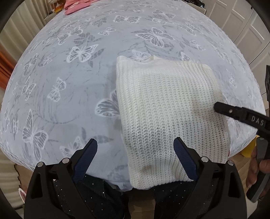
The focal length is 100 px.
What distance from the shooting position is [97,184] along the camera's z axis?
16.5cm

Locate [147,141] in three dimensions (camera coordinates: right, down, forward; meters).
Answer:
(0.018, 0.045, 0.142)

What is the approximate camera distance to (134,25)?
33.0 cm

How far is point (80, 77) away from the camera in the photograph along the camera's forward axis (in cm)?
24.5

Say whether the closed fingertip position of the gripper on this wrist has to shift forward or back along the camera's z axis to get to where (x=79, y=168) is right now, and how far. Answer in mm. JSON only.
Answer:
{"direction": "back", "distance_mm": 65}

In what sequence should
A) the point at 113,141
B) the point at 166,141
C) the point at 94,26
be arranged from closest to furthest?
the point at 166,141, the point at 113,141, the point at 94,26

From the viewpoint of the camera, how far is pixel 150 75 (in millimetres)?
169

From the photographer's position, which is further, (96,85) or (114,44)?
(114,44)

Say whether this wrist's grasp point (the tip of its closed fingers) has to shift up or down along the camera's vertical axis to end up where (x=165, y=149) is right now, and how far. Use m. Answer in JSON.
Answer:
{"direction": "down", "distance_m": 0.024}

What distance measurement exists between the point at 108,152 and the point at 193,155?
0.16 metres

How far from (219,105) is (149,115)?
0.398 ft

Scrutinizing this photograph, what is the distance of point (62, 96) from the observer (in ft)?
0.75

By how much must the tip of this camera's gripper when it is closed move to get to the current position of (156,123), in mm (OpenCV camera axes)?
(32, -14, 15)

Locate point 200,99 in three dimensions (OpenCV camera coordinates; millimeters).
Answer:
(111, -16, 150)

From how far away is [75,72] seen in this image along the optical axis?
0.822ft

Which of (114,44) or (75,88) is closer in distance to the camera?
(75,88)

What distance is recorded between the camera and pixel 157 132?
5.61 inches

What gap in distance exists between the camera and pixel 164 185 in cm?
17.7

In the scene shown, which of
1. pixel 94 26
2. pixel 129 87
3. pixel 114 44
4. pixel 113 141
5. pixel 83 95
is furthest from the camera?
pixel 94 26

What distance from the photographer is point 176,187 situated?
0.517 feet

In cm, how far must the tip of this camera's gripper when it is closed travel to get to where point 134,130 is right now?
1.6

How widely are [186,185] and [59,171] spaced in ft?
0.72

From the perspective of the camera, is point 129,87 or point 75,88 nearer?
point 129,87

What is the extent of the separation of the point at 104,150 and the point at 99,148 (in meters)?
0.01

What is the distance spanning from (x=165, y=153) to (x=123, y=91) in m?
0.12

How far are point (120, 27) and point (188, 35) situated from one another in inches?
11.65

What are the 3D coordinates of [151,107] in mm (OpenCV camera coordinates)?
(24, -4, 152)
